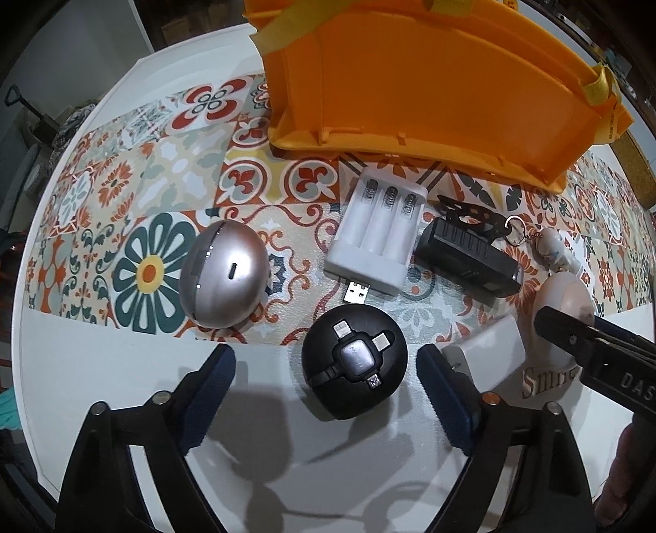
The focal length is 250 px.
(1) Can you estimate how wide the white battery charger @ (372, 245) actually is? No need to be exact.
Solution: Approximately 0.05 m.
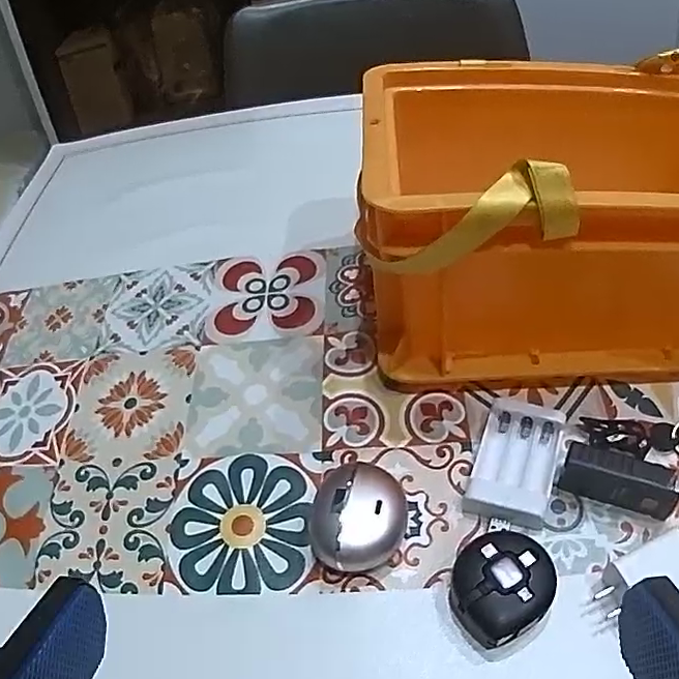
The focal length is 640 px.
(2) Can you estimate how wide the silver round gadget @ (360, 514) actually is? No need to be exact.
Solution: Approximately 0.05 m.
